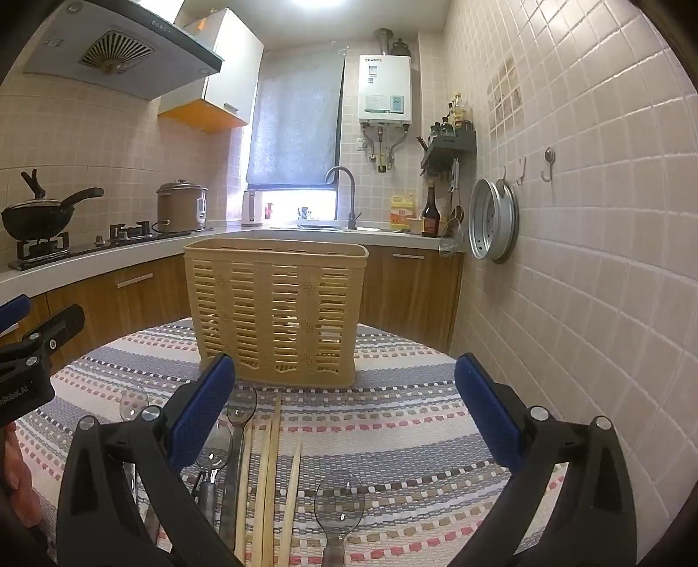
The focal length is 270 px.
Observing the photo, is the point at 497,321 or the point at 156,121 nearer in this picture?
the point at 497,321

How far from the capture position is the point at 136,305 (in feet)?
1.958

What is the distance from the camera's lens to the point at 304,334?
25.4 cm

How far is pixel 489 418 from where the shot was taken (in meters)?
0.072

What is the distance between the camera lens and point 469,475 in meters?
0.161

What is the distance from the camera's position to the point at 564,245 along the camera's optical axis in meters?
0.401

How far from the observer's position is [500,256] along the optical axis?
69.8cm

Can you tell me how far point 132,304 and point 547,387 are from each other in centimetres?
104.6

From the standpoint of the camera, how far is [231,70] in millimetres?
1060

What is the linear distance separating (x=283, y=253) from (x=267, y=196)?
178.2 centimetres

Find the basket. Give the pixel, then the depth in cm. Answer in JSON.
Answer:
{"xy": [275, 311], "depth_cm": 24.5}

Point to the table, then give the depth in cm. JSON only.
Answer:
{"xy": [414, 435], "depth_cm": 21.0}

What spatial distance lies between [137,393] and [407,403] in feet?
0.959

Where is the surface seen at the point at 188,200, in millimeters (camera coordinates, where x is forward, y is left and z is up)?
(1056, 750, 391)

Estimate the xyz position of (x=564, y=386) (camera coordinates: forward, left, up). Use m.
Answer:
(0.351, -0.400, -0.189)

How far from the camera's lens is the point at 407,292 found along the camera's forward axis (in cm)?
123.1

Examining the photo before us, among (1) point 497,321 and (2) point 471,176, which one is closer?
(1) point 497,321

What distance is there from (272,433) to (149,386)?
0.156 m
